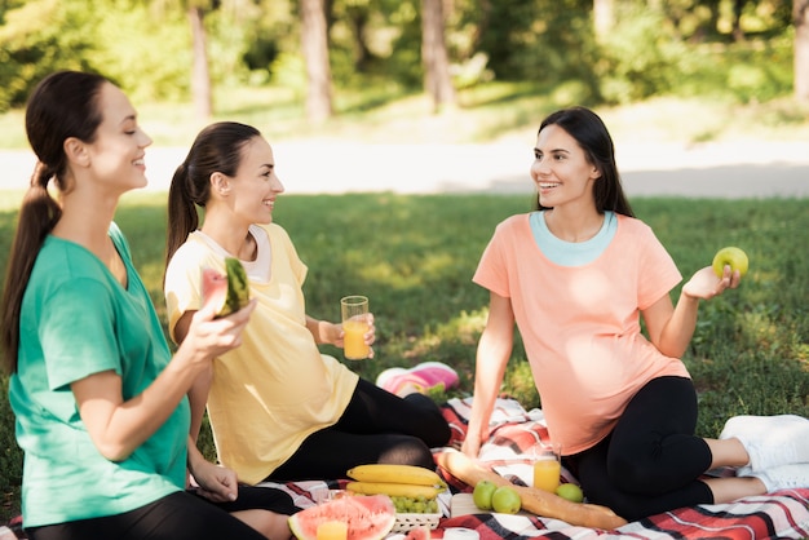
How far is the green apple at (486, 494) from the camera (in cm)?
371.5
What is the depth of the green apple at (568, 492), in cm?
377.3
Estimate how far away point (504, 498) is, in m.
3.63
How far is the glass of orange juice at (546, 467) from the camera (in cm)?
381.8
